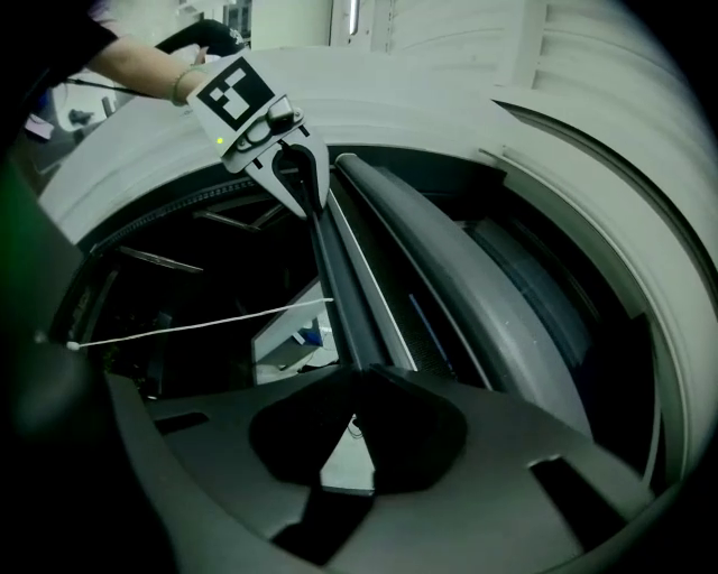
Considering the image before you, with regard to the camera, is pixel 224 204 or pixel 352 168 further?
pixel 224 204

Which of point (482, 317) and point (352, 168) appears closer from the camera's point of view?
point (482, 317)

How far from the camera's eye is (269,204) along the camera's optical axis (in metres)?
0.37

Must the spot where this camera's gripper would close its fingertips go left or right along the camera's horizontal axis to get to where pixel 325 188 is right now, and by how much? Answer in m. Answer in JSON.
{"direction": "left", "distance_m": 0.037}

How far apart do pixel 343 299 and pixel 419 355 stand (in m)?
0.07

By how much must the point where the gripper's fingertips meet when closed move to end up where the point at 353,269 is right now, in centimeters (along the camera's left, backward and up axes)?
(-0.1, -4.6, 6.4)

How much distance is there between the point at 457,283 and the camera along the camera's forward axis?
0.12 meters

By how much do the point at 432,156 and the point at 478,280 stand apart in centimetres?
49.6

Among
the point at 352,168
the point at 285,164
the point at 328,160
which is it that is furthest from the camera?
the point at 285,164

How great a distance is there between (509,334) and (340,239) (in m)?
0.18

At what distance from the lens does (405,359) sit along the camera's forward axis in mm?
115

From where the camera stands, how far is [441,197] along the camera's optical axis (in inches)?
21.79

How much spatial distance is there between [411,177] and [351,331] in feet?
1.69

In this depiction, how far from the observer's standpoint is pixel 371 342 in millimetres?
123

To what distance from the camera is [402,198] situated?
186 millimetres

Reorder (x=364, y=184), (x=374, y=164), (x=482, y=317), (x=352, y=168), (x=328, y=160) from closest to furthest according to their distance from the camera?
(x=482, y=317) < (x=328, y=160) < (x=364, y=184) < (x=352, y=168) < (x=374, y=164)

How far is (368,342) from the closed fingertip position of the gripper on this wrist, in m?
0.02

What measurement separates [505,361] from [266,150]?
300mm

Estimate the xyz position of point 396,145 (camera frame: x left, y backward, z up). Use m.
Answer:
(-0.103, -0.399, 0.389)

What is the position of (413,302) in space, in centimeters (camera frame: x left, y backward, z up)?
(-4.6, -14.1, -1.8)

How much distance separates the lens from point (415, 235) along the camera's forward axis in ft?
0.49

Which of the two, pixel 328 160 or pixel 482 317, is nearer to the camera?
pixel 482 317

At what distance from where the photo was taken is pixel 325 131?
327mm

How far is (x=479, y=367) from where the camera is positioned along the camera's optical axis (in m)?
0.10

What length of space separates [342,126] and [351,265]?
40.5cm

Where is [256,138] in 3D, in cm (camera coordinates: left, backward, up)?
(10.6, -12.6, 14.7)
